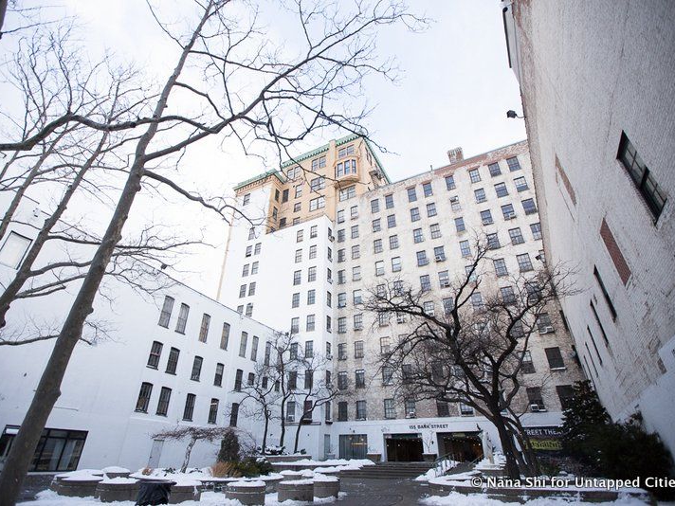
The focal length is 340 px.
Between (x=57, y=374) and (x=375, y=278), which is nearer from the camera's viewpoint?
(x=57, y=374)

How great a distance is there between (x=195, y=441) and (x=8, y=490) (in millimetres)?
23445

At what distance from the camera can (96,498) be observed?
38.0ft

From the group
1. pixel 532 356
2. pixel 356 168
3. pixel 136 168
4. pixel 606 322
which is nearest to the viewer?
pixel 136 168

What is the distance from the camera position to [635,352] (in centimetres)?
947

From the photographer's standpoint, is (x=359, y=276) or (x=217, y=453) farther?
(x=359, y=276)

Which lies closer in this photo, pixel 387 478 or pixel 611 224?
pixel 611 224

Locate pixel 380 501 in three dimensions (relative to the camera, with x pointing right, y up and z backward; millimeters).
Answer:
(1619, -9445, -12900)

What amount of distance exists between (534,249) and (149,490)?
35.9 metres

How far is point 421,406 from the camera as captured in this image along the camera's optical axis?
33.5 m

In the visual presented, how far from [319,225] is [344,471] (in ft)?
96.6

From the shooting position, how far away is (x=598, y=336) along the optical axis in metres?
14.5

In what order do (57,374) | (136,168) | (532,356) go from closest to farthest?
(57,374) → (136,168) → (532,356)

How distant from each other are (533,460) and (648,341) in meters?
11.0

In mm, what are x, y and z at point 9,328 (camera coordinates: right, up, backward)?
(-16719, -3838, -16767)

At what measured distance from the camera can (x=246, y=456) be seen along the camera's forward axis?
24.0 meters

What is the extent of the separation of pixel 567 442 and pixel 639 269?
703 inches

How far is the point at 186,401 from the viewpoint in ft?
85.6

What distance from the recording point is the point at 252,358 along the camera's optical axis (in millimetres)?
34573

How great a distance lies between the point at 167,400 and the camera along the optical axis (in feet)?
80.8

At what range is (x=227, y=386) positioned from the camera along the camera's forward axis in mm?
30548

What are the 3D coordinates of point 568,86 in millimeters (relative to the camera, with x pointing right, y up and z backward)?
(5839, 4222, -8752)

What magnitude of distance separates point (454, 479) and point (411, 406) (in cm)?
2120
